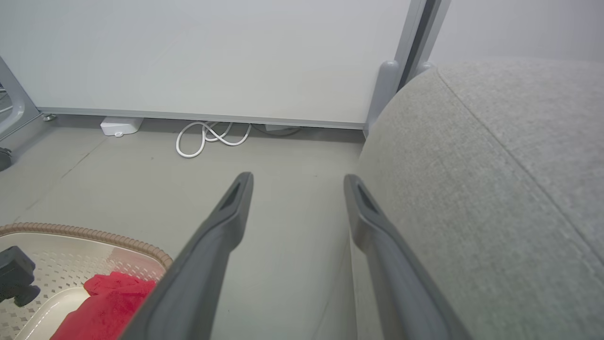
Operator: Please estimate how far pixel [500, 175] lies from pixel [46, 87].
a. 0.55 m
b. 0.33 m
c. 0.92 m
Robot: c
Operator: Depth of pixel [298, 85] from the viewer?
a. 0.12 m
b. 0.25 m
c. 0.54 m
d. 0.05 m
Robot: c
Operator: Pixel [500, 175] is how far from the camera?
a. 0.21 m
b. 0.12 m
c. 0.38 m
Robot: b
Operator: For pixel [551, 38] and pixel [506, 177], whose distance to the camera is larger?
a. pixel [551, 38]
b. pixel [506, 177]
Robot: a
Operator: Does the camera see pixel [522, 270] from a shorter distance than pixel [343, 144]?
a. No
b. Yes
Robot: b
